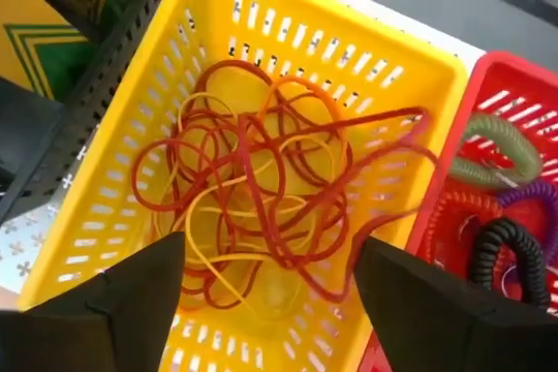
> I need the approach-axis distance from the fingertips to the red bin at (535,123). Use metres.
Measured along the approach axis, the fingertips are short of the red bin at (535,123) by 0.047 m.
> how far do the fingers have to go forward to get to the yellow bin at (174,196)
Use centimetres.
Measured along the approach axis, the fingertips are short of the yellow bin at (174,196) by 5.2 cm.
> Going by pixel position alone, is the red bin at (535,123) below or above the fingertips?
In the image, the red bin at (535,123) is above the fingertips.
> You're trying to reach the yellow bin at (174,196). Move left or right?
Measured against the claw, the yellow bin at (174,196) lies left.
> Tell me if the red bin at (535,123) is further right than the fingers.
Yep
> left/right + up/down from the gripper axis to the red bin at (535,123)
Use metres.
To line the gripper up with the red bin at (535,123) in its own frame, it should move 0.115 m to the right and 0.032 m up.
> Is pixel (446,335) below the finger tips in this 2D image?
Yep.
